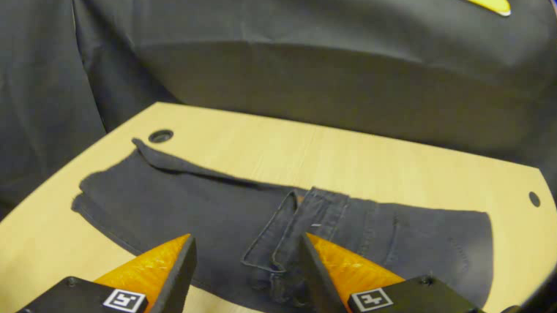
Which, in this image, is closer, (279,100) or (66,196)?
(66,196)

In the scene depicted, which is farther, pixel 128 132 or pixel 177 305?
pixel 128 132

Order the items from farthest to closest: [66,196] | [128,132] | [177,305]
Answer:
[128,132] → [66,196] → [177,305]

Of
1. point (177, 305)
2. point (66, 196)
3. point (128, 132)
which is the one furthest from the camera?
point (128, 132)

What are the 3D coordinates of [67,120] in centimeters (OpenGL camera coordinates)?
(-56.6, 10.4, -43.7)

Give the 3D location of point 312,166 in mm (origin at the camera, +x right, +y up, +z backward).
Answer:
(51, -17, -343)

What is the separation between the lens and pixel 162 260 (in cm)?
10.1

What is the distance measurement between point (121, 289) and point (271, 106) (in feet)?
1.48

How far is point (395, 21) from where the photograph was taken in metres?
0.29

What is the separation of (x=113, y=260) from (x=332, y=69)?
458mm

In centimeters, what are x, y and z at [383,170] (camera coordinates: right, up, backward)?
(16.4, -2.5, -34.1)

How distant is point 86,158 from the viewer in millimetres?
325

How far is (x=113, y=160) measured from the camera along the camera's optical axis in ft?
1.07

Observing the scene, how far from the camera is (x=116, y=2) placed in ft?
1.02

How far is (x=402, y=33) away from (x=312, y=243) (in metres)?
0.39

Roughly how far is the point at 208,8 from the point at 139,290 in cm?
46.3

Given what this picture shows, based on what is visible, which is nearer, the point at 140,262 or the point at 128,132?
the point at 140,262

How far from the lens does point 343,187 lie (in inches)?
12.15

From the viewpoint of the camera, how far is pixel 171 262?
0.10 meters

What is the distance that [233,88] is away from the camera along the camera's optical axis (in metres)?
0.46

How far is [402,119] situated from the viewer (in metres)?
0.41

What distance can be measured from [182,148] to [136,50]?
0.956 feet

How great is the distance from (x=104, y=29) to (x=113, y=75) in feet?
0.47
